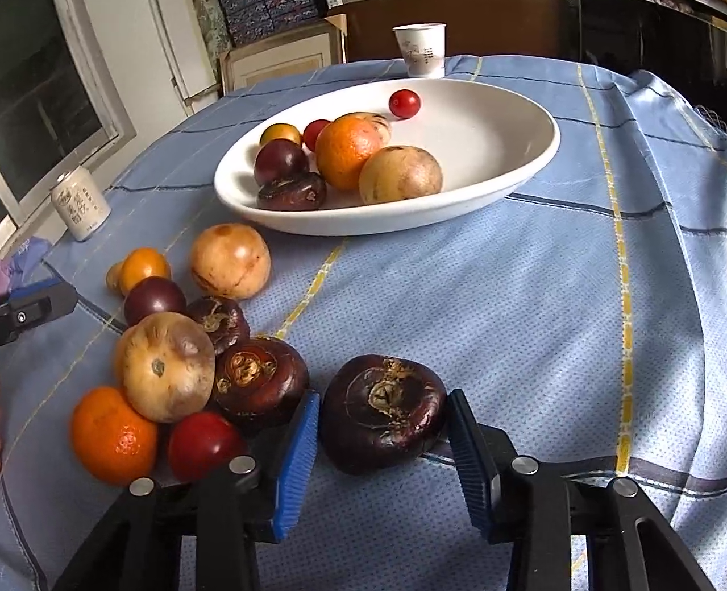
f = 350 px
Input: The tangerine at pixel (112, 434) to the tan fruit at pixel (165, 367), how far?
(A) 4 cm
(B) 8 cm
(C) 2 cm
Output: (A) 4 cm
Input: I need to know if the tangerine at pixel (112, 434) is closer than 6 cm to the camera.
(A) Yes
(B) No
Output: (B) No
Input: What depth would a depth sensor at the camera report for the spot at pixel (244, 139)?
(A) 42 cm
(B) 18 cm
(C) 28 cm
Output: (C) 28 cm
